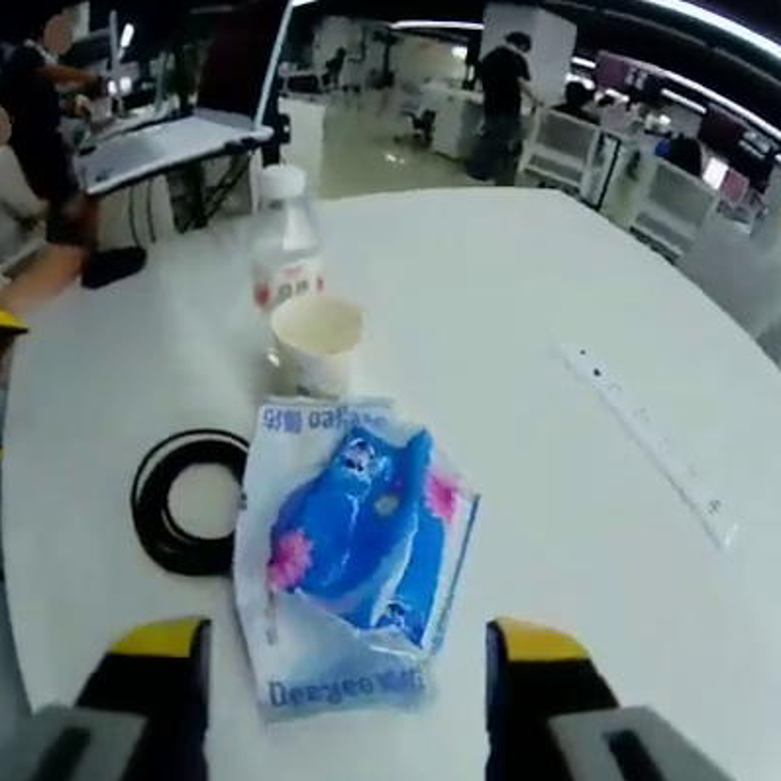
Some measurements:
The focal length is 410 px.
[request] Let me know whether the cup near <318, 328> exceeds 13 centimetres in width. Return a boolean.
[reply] false
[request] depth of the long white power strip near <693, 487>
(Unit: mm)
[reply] Looks like 305 millimetres.
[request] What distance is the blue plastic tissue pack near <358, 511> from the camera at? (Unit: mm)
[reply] Depth: 257 millimetres.
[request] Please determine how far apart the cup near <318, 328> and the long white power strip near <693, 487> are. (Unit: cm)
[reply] They're about 39.8 centimetres apart.
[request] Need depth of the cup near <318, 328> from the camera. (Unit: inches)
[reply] Roughly 11.2 inches.
